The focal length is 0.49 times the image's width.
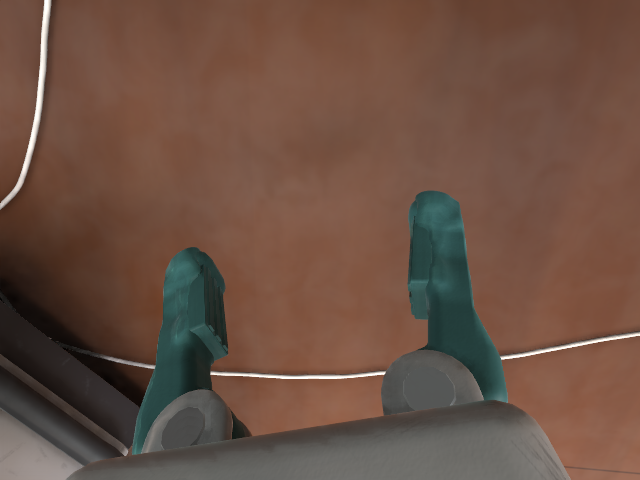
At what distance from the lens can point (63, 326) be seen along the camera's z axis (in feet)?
1.014

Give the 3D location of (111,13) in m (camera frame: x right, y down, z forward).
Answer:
(-0.141, -0.153, 0.220)

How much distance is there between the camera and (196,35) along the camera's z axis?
0.724ft

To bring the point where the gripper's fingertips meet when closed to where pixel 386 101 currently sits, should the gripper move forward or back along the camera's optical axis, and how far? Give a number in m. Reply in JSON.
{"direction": "forward", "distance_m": 0.103}

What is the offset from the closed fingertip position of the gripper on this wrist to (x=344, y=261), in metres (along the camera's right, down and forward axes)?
(0.024, 0.017, 0.144)

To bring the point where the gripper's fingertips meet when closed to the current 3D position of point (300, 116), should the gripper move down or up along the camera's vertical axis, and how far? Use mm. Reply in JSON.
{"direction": "up", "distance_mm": 90}

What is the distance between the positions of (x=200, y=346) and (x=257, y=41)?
20.8 centimetres

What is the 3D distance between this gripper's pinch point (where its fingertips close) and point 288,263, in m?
0.151

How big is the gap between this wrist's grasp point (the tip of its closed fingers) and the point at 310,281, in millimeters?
156

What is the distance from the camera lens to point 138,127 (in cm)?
24.3

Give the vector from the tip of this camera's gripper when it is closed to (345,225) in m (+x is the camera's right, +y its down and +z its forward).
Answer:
(0.024, -0.013, 0.134)

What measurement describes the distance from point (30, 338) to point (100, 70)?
215 mm

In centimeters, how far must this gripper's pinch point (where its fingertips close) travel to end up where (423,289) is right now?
5.0

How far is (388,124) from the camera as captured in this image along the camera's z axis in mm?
230

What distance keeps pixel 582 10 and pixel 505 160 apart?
9.6cm

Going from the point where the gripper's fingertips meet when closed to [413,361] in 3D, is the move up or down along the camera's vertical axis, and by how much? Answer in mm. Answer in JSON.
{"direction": "down", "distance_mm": 24}

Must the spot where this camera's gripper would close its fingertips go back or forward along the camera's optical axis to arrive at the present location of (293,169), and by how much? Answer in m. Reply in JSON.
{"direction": "forward", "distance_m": 0.122}

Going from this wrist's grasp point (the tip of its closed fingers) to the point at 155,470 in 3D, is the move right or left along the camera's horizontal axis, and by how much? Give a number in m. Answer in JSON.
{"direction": "left", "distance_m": 0.020}

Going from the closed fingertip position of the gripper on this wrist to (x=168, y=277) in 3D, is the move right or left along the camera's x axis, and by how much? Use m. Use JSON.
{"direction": "left", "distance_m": 0.048}

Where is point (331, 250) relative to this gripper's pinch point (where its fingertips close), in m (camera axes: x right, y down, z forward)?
(0.013, 0.008, 0.142)
